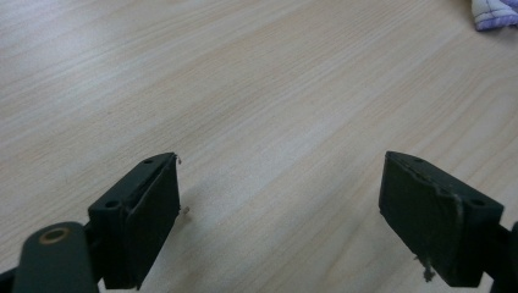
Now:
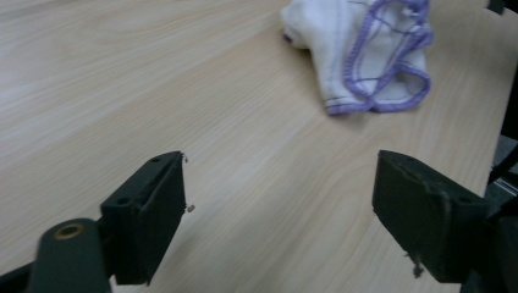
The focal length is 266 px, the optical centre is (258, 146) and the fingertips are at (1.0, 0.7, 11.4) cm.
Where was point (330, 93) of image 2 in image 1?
[486, 6]
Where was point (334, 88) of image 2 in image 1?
[490, 1]
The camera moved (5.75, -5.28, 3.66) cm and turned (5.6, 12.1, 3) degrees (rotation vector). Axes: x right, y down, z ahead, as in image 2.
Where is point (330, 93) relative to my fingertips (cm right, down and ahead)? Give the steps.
Match in image 1: (486, 6)
Lens distortion: small
Without the rotation = (486, 6) rotated by (-5.6, -12.1, -3) degrees = (390, 45)
Disparity in x = 390 - 330 = 60 px
Pixels from centre = 390 - 258 = 132 px
Depth = (focal length · move right - pixels from centre · move ahead) / disparity = (266 · 5.75 - 132 · 3.66) / 60 = (1529.5 - 483.12) / 60 = 1046.38 / 60 = 17.4 cm
Right of the camera = (x - centre x) · depth / focal length = (330 - 258) · 17.4 / 266 = 4.7 cm
Down from the camera = (y - centre y) · depth / focal length = (93 - 146) · 17.4 / 266 = -3.5 cm
From the fingertips = (right, down, depth) - fingertips = (4.7, -3.5, 17.4) - (1.0, 0.7, 11.4) = (3.7, -4.2, 6.0) cm
Is that point where the fingertips would close? no
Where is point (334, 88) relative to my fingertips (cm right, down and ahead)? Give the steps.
Match in image 1: (490, 1)
Lens distortion: small
Without the rotation = (490, 1) rotated by (-5.6, -12.1, -3) degrees = (393, 41)
Disparity in x = 393 - 334 = 59 px
Pixels from centre = 393 - 258 = 135 px
Depth = (focal length · move right - pixels from centre · move ahead) / disparity = (266 · 5.75 - 135 · 3.66) / 59 = (1529.5 - 494.1) / 59 = 1035.4 / 59 = 17.5 cm
Right of the camera = (x - centre x) · depth / focal length = (334 - 258) · 17.5 / 266 = 5.0 cm
Down from the camera = (y - centre y) · depth / focal length = (88 - 146) · 17.5 / 266 = -3.8 cm
From the fingertips = (right, down, depth) - fingertips = (5.0, -3.8, 17.5) - (1.0, 0.7, 11.4) = (4.0, -4.5, 6.1) cm
Is that point where the fingertips would close? no
